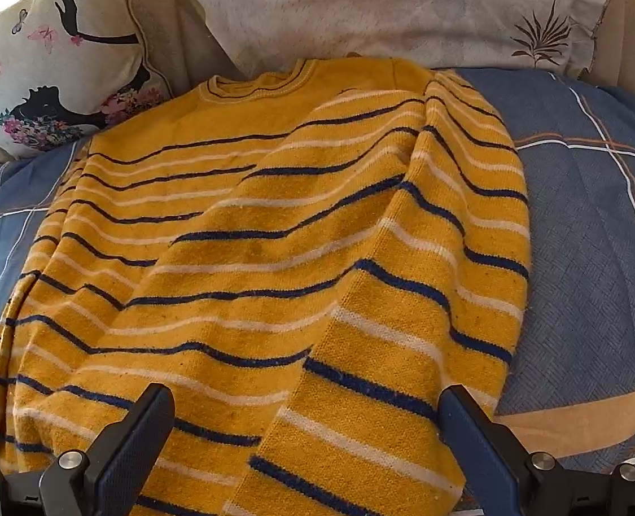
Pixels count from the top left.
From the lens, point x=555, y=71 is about 31.8 centimeters away.
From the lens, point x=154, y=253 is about 23.7 centimeters away.
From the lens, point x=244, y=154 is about 27.7 centimeters away.
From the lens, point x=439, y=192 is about 15.8 centimeters away.
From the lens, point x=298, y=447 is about 10.9 centimeters away.
